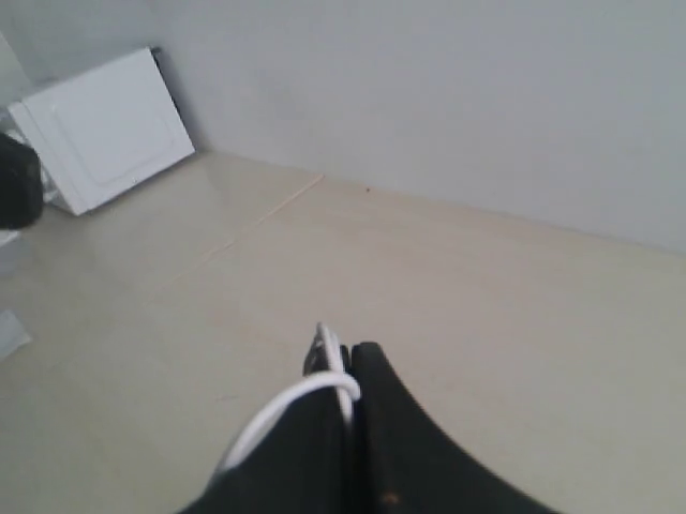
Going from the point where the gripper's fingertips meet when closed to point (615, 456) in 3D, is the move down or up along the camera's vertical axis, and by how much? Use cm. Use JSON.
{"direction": "down", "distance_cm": 14.6}

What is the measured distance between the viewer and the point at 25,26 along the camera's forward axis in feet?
5.109

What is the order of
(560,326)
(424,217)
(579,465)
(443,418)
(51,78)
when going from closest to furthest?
1. (579,465)
2. (443,418)
3. (560,326)
4. (424,217)
5. (51,78)

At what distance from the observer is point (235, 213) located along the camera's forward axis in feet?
3.076

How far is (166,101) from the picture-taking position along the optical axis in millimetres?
1136

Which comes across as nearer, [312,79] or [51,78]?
[312,79]

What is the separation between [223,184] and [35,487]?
622mm

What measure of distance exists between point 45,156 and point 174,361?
58.9 centimetres

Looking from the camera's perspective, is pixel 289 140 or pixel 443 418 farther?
pixel 289 140

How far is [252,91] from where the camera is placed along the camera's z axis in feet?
3.203

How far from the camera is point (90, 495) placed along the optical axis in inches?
20.62

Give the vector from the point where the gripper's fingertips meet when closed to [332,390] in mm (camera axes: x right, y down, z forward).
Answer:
(-3, -6, -26)

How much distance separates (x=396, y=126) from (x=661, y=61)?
14.06 inches

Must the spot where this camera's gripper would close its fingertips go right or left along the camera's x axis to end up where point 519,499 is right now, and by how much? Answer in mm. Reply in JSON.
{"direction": "right", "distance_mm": 19}

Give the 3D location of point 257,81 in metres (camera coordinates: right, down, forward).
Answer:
(-0.149, -0.278, 0.949)

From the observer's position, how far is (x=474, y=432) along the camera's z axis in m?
0.481

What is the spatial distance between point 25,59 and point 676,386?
1.960 meters

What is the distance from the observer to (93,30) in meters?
1.275

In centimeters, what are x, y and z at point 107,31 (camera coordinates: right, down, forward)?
(-53.9, -47.5, 123.1)

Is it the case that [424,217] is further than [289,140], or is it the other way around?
[289,140]

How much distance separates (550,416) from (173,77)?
1003 millimetres

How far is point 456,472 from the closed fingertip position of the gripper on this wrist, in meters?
0.053

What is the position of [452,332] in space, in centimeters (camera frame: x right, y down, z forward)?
(12.4, 10.6, 58.5)

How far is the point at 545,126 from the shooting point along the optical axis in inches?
24.47

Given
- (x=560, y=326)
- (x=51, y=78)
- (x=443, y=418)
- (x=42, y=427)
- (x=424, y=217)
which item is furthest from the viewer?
(x=51, y=78)

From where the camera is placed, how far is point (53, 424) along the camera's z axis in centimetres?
61.4

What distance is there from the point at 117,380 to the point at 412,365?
36.1 centimetres
